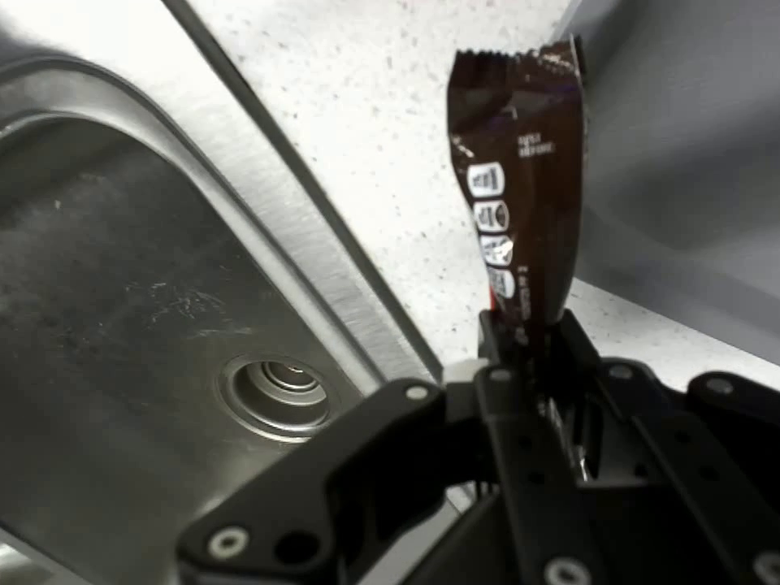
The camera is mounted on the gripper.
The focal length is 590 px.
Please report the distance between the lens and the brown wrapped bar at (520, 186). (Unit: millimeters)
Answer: 126 mm
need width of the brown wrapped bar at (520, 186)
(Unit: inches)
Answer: 1.0 in
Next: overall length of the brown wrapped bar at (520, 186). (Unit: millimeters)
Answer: 64 mm
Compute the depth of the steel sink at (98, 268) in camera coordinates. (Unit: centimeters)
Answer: 42.8 cm
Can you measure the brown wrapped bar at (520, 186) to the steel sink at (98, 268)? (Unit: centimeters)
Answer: 39.4 cm
